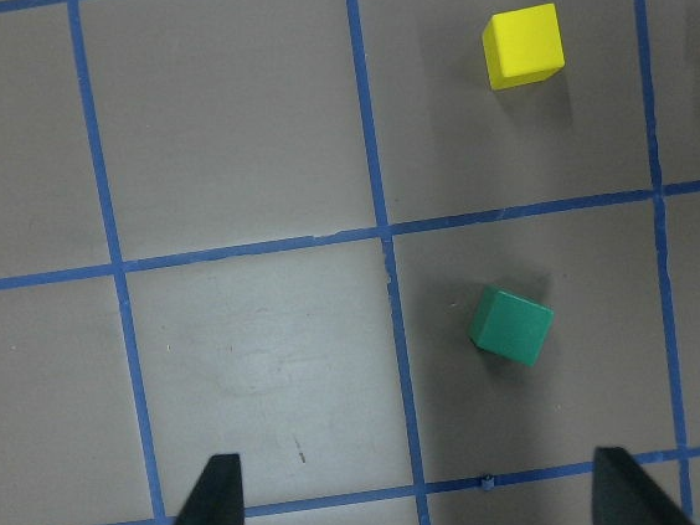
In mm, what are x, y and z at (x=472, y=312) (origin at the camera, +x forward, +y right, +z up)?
(515, 109, -44)

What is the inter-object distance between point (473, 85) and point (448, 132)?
0.04 m

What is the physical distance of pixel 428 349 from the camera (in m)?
0.52

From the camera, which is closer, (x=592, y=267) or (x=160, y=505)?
(x=592, y=267)

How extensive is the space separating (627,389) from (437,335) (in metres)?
0.18

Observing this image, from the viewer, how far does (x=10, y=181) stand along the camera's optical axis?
51.6cm

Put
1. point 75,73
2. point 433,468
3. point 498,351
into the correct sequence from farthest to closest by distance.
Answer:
point 433,468 > point 75,73 > point 498,351

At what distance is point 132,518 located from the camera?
55.4 cm

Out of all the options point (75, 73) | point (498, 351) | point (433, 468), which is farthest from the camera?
point (433, 468)

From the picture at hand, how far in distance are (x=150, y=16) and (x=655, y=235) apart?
472 mm

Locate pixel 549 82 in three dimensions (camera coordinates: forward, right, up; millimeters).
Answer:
(483, 169, 153)

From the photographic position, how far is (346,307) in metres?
0.52

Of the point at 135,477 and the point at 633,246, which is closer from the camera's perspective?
the point at 633,246

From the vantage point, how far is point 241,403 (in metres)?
0.54

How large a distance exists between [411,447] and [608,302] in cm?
22.1

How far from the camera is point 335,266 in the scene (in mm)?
515

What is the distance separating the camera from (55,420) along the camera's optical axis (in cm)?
54.6

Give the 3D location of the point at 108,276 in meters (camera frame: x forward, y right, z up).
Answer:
(0.524, -0.214, -0.012)

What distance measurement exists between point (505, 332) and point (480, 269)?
7.0 cm

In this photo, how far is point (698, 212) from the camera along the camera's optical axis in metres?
0.49

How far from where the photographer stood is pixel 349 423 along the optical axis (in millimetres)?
534

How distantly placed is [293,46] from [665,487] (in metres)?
0.52

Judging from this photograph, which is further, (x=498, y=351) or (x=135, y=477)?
(x=135, y=477)
